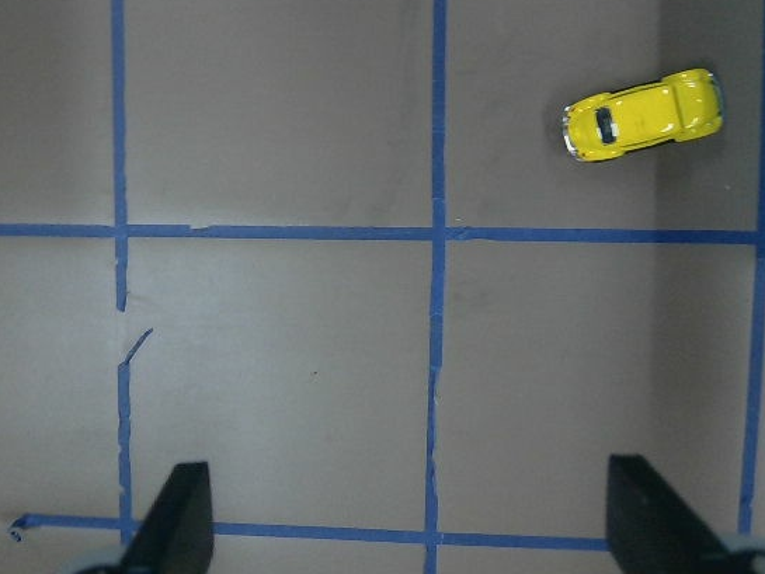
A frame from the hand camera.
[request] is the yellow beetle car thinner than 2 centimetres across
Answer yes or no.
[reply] no
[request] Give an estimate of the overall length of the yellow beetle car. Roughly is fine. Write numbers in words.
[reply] eleven centimetres
